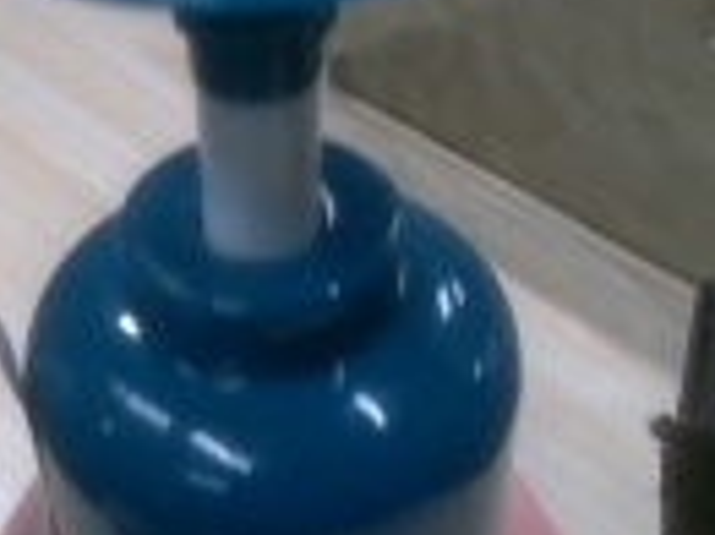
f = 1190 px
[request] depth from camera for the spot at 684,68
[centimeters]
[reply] About 25.0 centimeters from the camera.
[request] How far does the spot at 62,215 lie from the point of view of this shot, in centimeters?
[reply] Roughly 29.7 centimeters from the viewpoint.
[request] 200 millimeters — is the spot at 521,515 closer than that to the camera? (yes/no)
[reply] yes
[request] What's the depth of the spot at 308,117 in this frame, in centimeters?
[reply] Close to 7.7 centimeters.
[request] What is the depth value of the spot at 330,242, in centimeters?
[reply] About 8.2 centimeters from the camera.
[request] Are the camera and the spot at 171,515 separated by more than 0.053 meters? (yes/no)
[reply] yes
